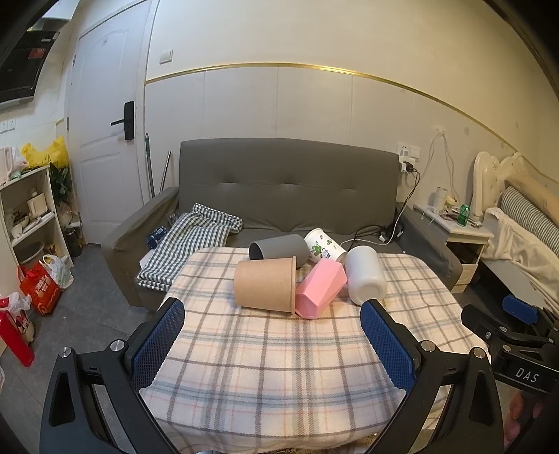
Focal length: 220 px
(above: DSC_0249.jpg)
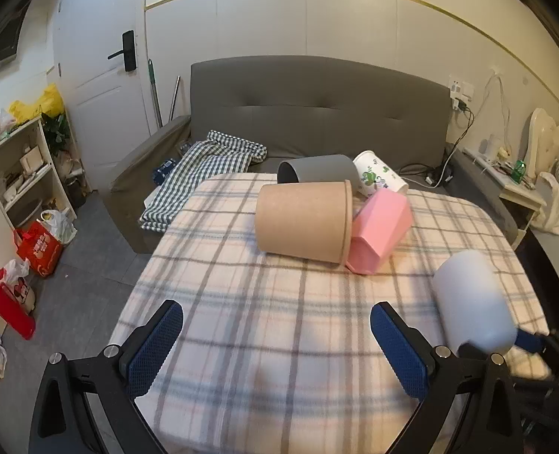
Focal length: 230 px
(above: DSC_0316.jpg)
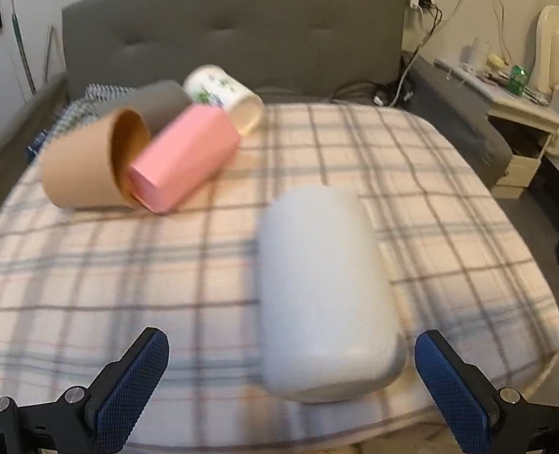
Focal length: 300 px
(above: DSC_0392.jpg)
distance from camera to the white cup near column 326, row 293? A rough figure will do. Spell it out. Five inches.
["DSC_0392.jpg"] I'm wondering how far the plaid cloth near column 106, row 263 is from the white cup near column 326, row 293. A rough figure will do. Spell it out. Seven inches.
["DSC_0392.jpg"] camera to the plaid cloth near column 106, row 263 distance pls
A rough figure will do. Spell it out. Eight inches.
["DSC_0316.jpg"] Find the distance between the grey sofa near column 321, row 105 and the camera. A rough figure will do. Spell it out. Thirty-two inches.
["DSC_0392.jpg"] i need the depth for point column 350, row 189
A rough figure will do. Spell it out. Eleven inches.
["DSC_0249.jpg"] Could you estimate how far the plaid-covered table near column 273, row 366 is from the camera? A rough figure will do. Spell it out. Nine inches.
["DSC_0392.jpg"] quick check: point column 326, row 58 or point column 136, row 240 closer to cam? Point column 136, row 240.
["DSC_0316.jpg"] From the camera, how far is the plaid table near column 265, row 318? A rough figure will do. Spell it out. Eight inches.
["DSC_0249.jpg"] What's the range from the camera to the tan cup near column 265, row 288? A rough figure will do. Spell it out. Twelve inches.
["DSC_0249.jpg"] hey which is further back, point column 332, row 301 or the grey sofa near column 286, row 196 The grey sofa near column 286, row 196.
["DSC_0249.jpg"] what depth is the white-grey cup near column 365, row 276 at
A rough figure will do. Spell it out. Thirteen inches.
